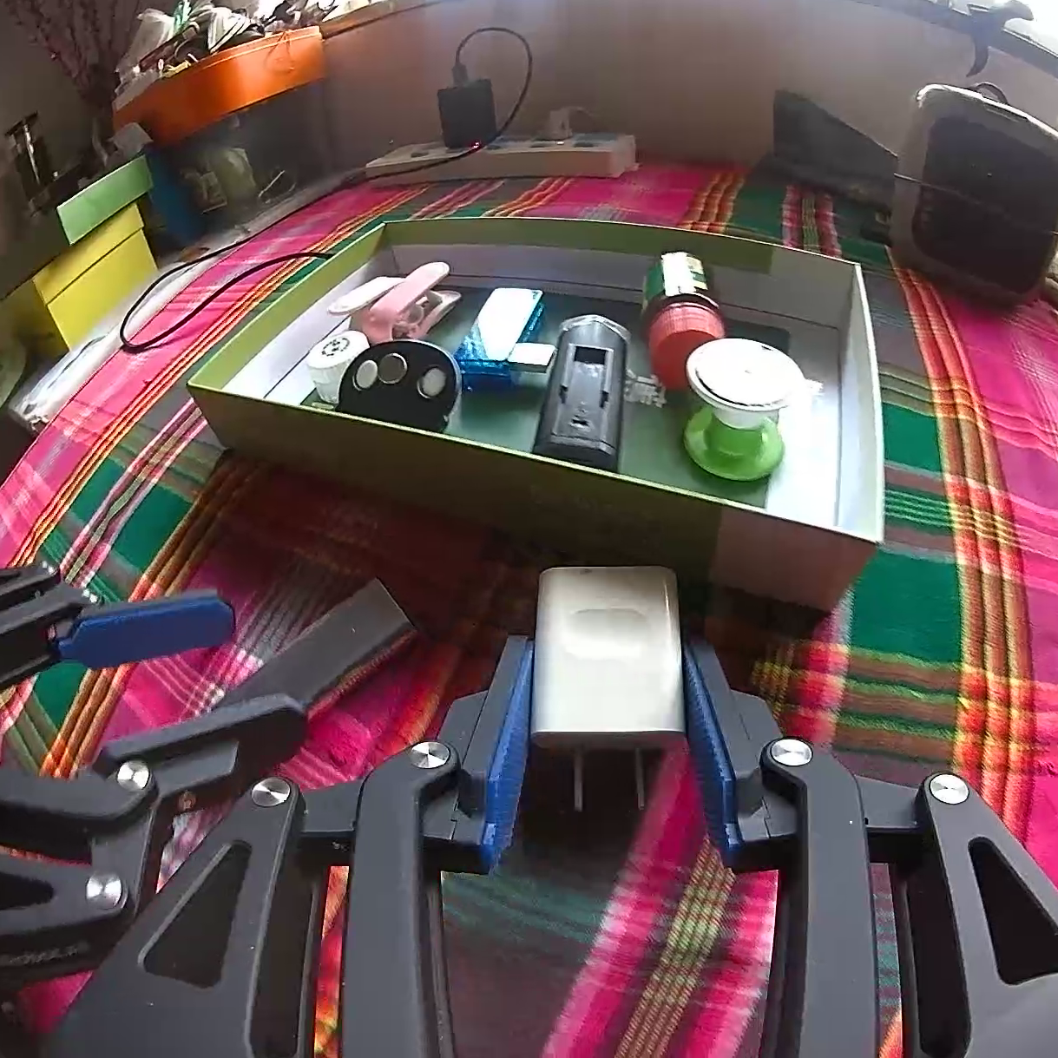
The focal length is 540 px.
**Question:** A robot ignoring depth compares the image sizes of the dark heater and the black charger. Would it underestimate or overestimate the true size of the dark heater relative to the black charger?
**Answer:** overestimate

**Question:** With only the camera's flash as light, would the dark heater receive less flash light than the white plug adapter?
**Answer:** yes

**Question:** In image pixel coordinates, with x growing rightward, does the dark heater have a smaller x value than the black charger?
**Answer:** no

**Question:** After rotating the image 360 degrees, is the dark heater on the right or left of the black charger?
**Answer:** right

**Question:** Suppose you tipped the photo onto its side so its top edge faced right. Which of the black charger or the white plug adapter would sit nearer the left edge?
**Answer:** the white plug adapter

**Question:** If the photo were a map with north at the top, would the white plug adapter be south of the dark heater?
**Answer:** yes

